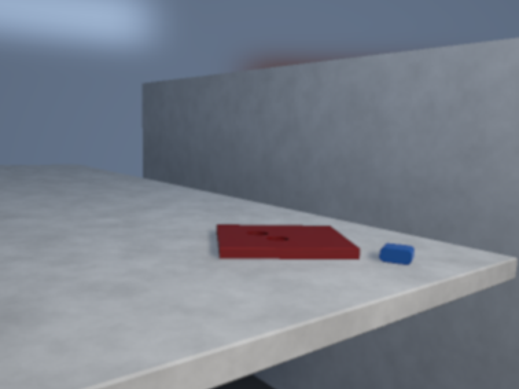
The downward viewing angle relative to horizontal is 7 degrees.
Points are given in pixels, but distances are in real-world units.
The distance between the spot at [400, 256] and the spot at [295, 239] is 14cm.
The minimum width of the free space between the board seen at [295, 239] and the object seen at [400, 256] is 2cm.
